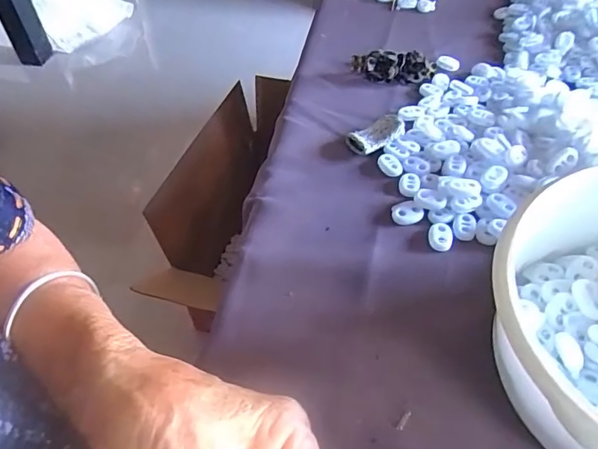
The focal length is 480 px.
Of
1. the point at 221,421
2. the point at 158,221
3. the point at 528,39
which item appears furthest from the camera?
the point at 158,221

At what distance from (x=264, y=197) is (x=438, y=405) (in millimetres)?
180

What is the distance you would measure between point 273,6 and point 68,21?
0.705 m

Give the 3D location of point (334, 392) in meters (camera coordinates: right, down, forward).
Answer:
(0.019, 0.088, 0.249)

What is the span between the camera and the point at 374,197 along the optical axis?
1.145ft

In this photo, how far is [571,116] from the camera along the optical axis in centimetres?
35.3

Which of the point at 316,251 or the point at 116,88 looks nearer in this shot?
the point at 316,251

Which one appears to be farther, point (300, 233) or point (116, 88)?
point (116, 88)

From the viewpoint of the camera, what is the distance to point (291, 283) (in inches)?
11.91

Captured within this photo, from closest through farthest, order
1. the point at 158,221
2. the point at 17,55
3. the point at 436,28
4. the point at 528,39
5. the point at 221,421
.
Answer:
the point at 221,421 < the point at 528,39 < the point at 436,28 < the point at 158,221 < the point at 17,55

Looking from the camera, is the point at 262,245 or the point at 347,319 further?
the point at 262,245

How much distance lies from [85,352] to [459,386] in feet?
0.604

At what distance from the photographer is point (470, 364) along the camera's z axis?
0.844 feet

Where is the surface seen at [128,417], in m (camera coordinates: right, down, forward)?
(-0.063, 0.071, 0.176)

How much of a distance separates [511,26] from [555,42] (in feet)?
0.186

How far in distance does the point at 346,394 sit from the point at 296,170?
0.186 meters

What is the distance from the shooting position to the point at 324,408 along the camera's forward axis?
9.59 inches

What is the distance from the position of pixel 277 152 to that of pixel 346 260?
0.402 feet

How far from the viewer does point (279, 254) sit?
318 mm

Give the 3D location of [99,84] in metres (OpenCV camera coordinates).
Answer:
(-0.671, -0.471, 1.607)

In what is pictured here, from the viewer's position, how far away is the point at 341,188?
35.8 cm

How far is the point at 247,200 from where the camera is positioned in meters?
0.360

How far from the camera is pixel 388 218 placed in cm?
33.3
